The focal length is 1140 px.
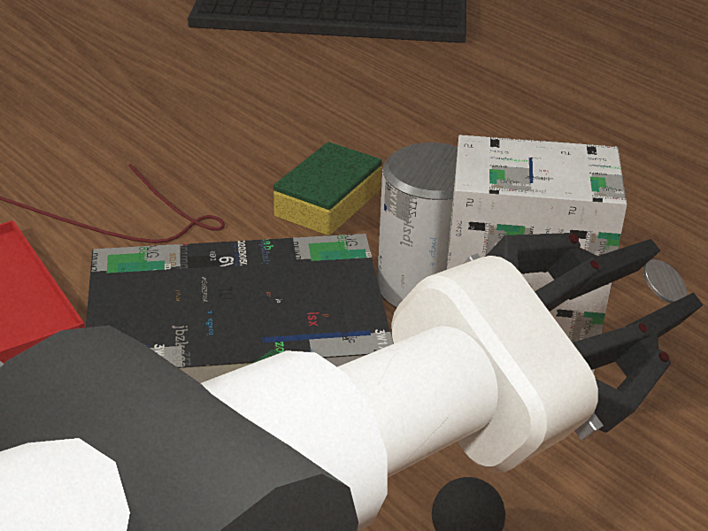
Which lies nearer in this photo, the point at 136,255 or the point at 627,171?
the point at 136,255

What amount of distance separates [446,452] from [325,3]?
67.7 cm

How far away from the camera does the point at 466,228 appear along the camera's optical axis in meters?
0.68

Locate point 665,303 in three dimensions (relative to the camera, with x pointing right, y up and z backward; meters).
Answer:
(0.236, -0.029, -0.865)

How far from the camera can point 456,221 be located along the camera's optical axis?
680 millimetres

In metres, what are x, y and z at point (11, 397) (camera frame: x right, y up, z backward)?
(-0.097, -0.037, -0.323)

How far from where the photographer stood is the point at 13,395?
323mm

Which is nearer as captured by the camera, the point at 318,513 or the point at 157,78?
the point at 318,513

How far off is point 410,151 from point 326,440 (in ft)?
1.63

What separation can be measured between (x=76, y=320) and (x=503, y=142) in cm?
33.4

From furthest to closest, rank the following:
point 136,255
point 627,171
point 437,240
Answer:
1. point 627,171
2. point 136,255
3. point 437,240

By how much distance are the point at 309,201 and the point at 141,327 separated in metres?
0.20

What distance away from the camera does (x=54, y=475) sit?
0.29 metres

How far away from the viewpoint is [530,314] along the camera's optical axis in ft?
1.44

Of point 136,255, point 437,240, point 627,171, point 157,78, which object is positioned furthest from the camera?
point 157,78

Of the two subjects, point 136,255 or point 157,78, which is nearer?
point 136,255

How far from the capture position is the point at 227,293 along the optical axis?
0.82 metres

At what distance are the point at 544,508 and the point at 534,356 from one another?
29.8cm

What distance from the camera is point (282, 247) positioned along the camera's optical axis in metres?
0.86

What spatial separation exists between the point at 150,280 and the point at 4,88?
398 mm

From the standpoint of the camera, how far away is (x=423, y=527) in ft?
2.24

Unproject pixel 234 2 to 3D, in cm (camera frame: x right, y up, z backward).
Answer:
(-13.2, 29.2, -126.5)

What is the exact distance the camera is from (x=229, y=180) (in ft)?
3.26
